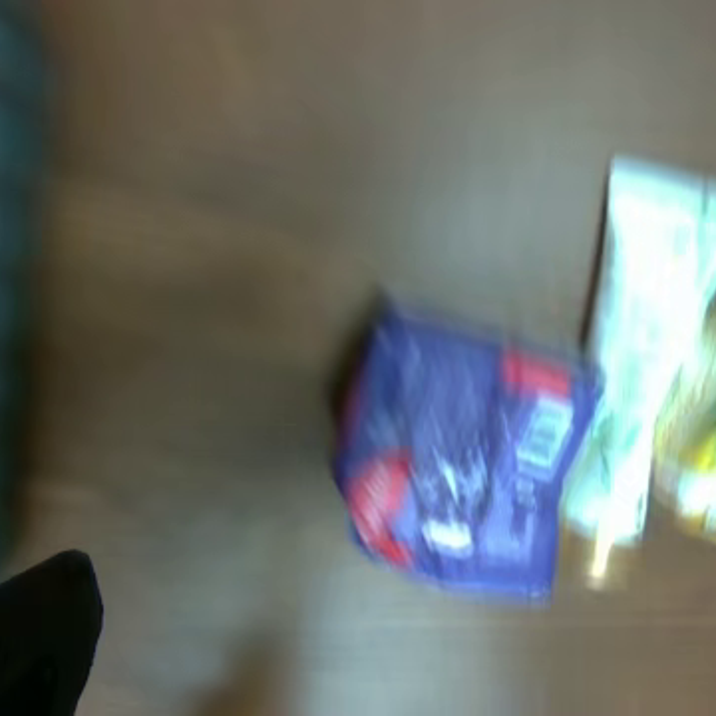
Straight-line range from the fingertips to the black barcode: 23cm.
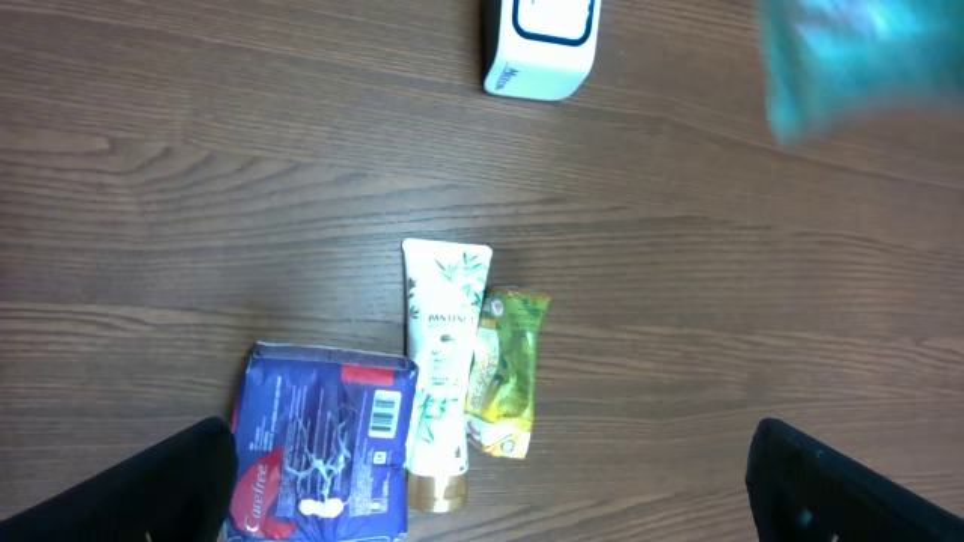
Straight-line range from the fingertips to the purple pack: 27cm.
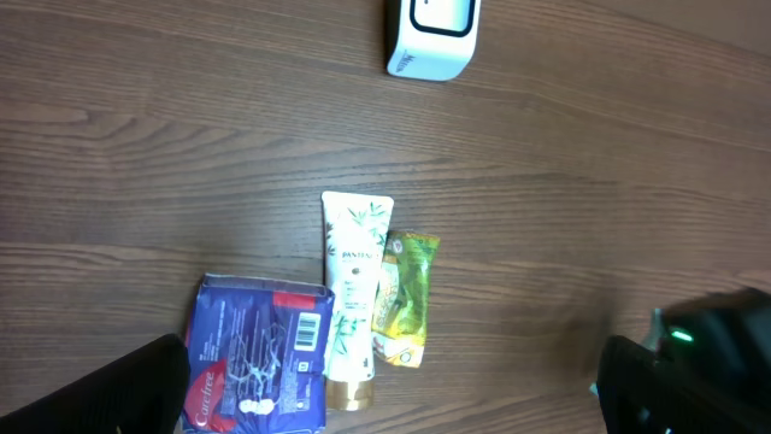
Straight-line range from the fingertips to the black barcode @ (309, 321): 27cm.
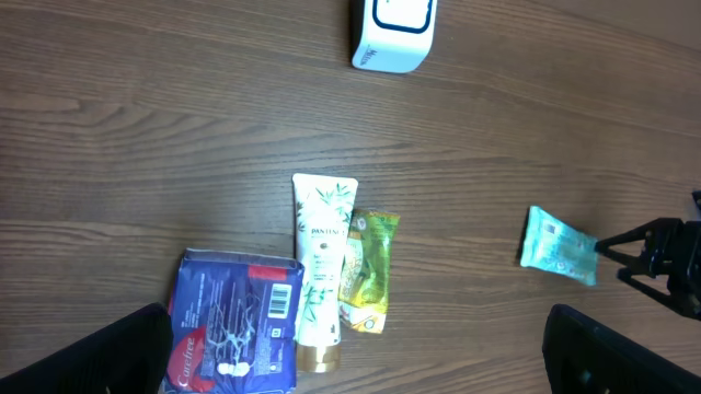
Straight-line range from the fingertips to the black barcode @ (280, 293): 27cm.
